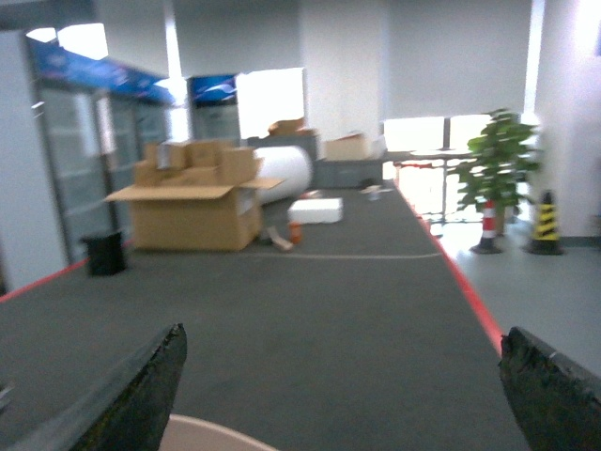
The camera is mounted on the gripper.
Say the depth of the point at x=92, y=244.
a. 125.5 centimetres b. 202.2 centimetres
a.
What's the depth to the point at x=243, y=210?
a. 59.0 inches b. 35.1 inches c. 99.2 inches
a.
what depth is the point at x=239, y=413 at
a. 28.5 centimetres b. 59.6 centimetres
b.
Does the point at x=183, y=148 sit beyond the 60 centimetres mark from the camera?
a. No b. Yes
b.
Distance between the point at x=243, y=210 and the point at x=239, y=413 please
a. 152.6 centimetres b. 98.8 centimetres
b.
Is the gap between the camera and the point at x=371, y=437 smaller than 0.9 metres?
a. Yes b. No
a.
